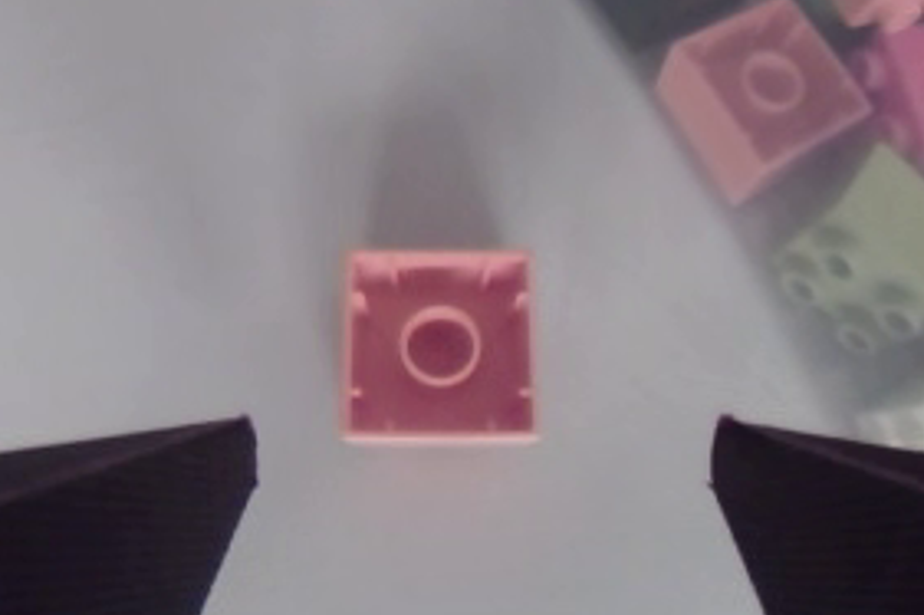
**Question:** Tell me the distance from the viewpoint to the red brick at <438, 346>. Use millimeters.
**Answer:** about 123 millimeters

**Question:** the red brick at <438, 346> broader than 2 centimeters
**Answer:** yes

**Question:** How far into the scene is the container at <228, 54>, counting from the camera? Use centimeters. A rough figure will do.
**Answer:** about 16 centimeters

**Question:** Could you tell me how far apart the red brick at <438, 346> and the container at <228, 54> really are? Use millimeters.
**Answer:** about 87 millimeters

